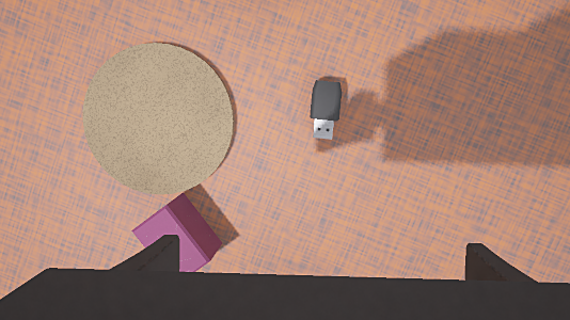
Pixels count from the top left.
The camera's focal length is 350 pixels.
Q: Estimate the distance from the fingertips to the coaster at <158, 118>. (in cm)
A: About 14.6 centimeters.
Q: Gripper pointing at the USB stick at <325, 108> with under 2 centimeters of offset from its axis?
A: No.
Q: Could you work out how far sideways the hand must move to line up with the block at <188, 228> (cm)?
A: 8.0 centimeters to the left.
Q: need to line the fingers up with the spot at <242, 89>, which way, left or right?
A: Left.
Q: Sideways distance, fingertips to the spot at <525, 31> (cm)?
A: 12.3 centimeters to the right.
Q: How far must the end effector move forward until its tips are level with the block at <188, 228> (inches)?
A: About 3.0 inches.
